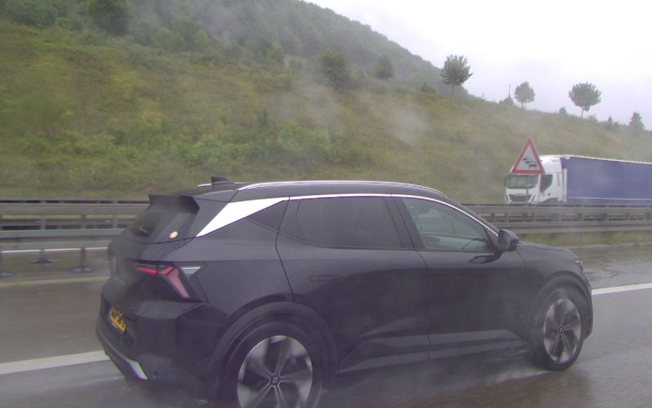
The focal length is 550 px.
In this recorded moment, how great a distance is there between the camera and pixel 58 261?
9.04ft

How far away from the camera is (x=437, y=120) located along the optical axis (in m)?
67.2

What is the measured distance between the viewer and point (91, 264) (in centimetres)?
300

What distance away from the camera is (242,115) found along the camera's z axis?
4718cm

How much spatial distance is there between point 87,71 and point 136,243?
1917 inches

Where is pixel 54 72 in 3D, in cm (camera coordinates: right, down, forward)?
(-2276, -1059, 4440)

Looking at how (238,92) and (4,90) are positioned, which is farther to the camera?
(238,92)

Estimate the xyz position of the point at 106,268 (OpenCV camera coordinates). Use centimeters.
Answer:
(-116, 32, 283)

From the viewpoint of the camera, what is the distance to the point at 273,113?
4786 centimetres

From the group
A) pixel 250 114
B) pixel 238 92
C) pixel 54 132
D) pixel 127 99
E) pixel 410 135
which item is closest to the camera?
pixel 54 132

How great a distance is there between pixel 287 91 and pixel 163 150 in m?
24.4

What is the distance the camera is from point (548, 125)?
15.6m

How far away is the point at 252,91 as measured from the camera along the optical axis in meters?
55.0

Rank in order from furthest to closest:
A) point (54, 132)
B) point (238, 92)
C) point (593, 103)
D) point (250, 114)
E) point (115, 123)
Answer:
1. point (238, 92)
2. point (250, 114)
3. point (115, 123)
4. point (54, 132)
5. point (593, 103)

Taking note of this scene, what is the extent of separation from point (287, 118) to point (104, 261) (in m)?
46.7

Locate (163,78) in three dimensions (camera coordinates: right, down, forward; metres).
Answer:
(-15.31, -11.32, 50.39)

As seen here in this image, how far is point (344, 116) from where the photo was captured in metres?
57.1

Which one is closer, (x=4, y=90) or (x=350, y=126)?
(x=4, y=90)

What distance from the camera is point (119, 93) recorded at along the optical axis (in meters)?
43.8

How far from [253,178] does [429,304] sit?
33.6 m

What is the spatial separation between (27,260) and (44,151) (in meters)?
32.9

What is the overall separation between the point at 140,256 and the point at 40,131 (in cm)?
3366

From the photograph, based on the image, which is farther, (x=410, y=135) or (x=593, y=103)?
(x=410, y=135)
